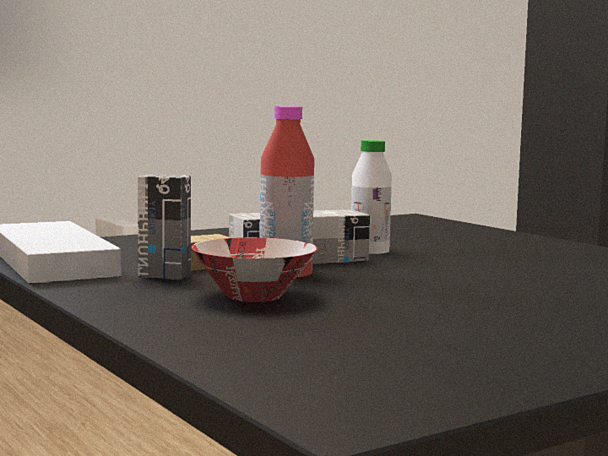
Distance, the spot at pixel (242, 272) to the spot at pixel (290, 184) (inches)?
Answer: 6
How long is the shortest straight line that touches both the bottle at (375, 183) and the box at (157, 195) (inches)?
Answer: 10
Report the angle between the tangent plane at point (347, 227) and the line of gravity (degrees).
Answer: 0
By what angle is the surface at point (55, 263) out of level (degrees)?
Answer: 90
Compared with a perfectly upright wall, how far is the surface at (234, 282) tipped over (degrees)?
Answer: 37
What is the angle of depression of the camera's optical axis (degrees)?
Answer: 8
